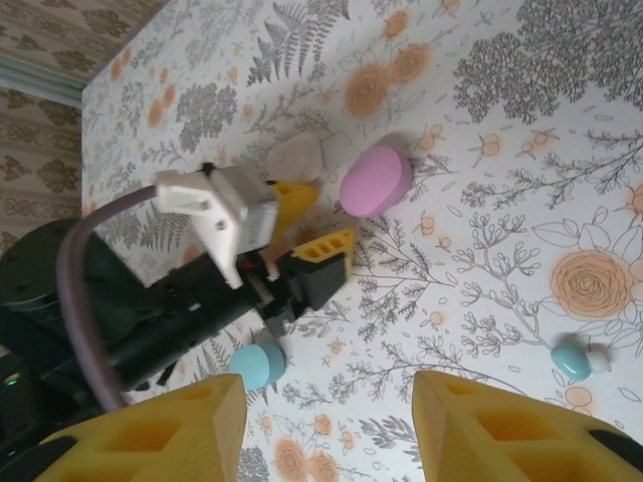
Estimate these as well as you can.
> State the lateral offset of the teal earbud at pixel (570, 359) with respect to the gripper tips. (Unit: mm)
Seen from the wrist camera, the teal earbud at pixel (570, 359) is offset from the fingertips by 139 millimetres right.
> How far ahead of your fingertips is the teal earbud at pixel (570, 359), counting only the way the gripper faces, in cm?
Measured along the approach axis, the fingertips are short of the teal earbud at pixel (570, 359) by 10.1 centimetres.
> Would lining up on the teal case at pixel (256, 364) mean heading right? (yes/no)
no
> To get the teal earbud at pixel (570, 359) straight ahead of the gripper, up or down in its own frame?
For pointing at the teal earbud at pixel (570, 359), the required vertical shift in the gripper's own frame is down.
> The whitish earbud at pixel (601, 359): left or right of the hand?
The whitish earbud at pixel (601, 359) lies to the gripper's right.
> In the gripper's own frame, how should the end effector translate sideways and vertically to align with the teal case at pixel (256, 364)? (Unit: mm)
The alignment correction needed for the teal case at pixel (256, 364) in gripper coordinates is 62 millimetres left and 185 millimetres down.
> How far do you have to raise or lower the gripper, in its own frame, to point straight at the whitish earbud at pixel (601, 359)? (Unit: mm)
The TCP, moving up or down in gripper coordinates to center on the whitish earbud at pixel (601, 359), needs to go 80 millimetres down.
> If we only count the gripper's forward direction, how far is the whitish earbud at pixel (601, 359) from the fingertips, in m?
Only counting the approach direction, the whitish earbud at pixel (601, 359) is forward of the fingertip plane by 0.097 metres.
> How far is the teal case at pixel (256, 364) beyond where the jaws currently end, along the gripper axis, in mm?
For the fingertips to be even with the teal case at pixel (256, 364), the arm must advance 211 millimetres.
